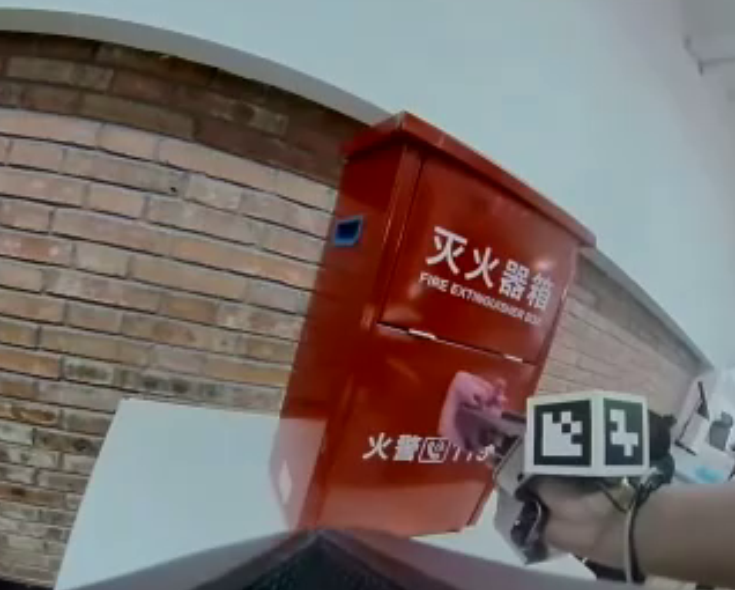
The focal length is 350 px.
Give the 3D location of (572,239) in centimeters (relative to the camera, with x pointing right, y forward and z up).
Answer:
(29.9, 49.5, 8.7)

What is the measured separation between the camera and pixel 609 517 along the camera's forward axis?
0.215 metres

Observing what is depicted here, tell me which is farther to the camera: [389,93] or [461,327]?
[389,93]

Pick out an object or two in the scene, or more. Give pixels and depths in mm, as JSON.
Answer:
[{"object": "cloth", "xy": [481, 410], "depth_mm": 376}]

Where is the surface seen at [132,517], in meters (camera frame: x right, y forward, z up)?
(-0.290, 0.319, -0.273)

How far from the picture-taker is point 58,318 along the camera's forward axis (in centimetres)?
53.6

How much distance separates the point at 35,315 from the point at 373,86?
79.3 centimetres

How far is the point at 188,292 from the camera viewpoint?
0.655 meters

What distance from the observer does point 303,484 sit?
38.6cm

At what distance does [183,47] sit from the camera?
513 millimetres

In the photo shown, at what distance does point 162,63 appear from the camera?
57.4 centimetres

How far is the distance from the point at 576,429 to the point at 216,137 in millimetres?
739

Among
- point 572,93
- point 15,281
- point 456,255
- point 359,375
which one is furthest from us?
point 572,93

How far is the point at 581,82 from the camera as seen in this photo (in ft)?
2.994

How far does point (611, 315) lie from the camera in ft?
4.594

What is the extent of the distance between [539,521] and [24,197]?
926mm

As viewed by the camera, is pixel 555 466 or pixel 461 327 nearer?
pixel 555 466

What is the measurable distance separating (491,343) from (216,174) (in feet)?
1.929
